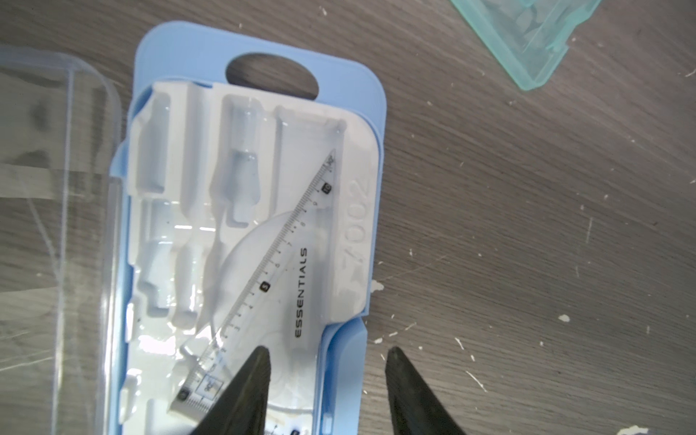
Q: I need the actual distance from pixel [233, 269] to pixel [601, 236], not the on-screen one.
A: about 22.1cm
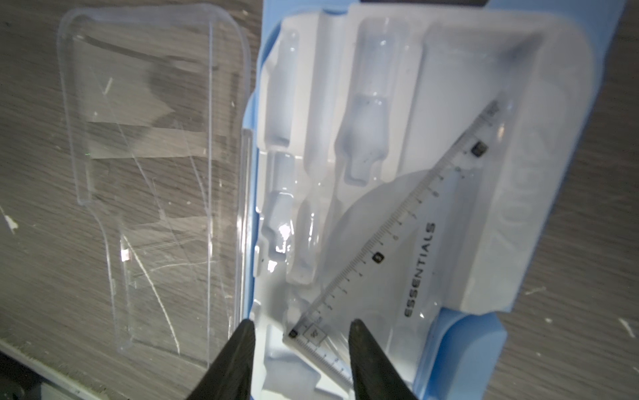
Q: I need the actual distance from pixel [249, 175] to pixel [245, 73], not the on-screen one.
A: about 4.1cm
